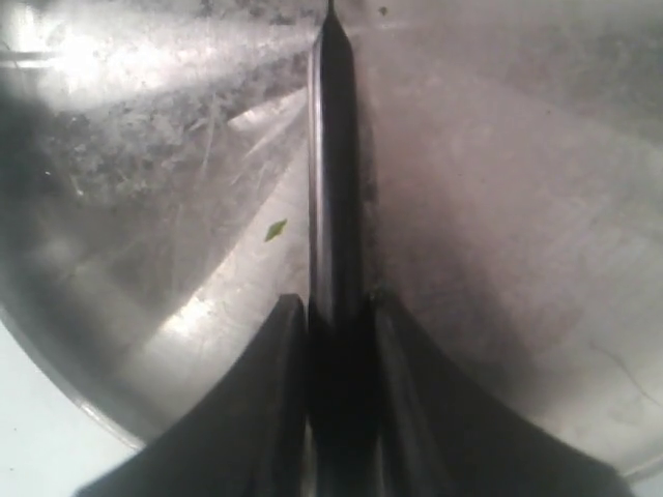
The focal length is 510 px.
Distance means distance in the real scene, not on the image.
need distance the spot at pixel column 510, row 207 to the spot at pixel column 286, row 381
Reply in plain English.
roughly 7.9 centimeters
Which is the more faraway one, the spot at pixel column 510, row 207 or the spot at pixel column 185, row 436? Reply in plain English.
Probably the spot at pixel column 510, row 207.
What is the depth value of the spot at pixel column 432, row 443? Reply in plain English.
It's 6.5 centimeters away.
